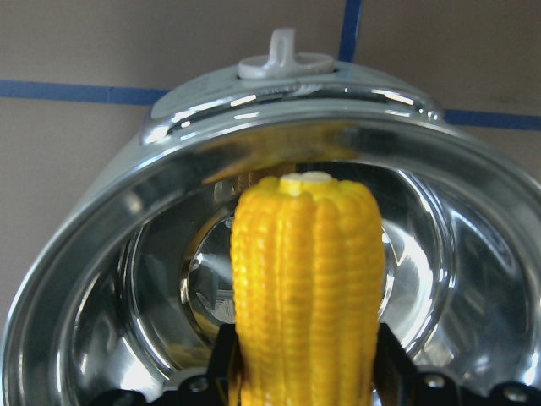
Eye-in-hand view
> What is the depth value of pixel (133, 68)? [centimetres] Just the number.
23.5
> Is pixel (107, 206) nearer than 5 cm to the camera or not?
No.
> Looking at this photo, what's the depth of pixel (403, 355)? [centimetres] Just the number.
12.7
